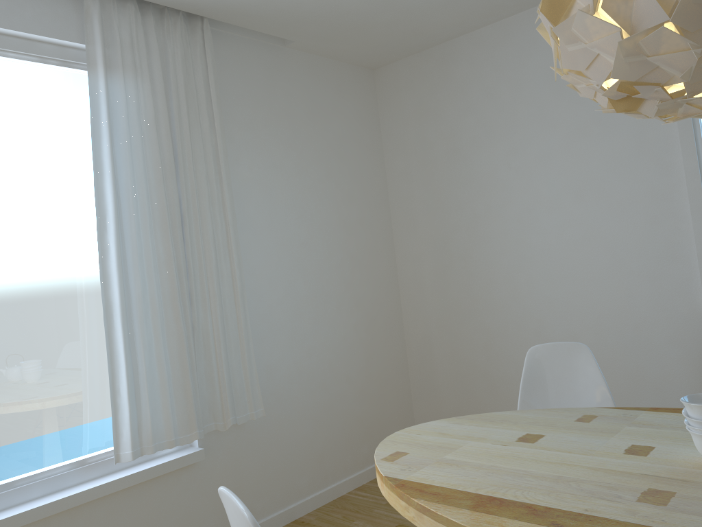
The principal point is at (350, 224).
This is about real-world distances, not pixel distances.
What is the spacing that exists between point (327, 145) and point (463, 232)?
1034mm

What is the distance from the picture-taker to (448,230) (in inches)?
156

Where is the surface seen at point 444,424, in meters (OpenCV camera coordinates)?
(0.34, 0.72, 2.18)

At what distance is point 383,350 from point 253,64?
199cm

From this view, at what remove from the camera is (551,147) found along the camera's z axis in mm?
3474

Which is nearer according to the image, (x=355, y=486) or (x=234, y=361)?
(x=234, y=361)

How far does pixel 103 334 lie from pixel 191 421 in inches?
22.1

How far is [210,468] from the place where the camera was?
9.71 ft

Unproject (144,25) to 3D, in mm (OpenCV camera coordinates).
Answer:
(-1008, -972, 2959)

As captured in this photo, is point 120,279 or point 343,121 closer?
point 120,279

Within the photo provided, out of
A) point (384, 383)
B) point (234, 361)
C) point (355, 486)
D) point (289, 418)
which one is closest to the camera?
point (234, 361)

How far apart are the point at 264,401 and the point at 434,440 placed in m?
1.47

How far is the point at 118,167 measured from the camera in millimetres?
2774

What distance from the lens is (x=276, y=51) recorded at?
3.65 metres

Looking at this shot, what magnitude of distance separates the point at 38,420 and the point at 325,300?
1.67 meters

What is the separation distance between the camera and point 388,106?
14.0 feet

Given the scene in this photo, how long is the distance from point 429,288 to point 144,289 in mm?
1983

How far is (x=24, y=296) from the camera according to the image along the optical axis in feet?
8.29

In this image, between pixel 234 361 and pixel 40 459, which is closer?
pixel 40 459

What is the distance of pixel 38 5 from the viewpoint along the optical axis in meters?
2.63

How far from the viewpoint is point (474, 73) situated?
3.80m

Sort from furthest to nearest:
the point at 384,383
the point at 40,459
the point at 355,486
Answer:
1. the point at 384,383
2. the point at 355,486
3. the point at 40,459

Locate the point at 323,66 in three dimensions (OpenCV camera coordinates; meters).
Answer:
(-0.18, -1.03, 3.95)
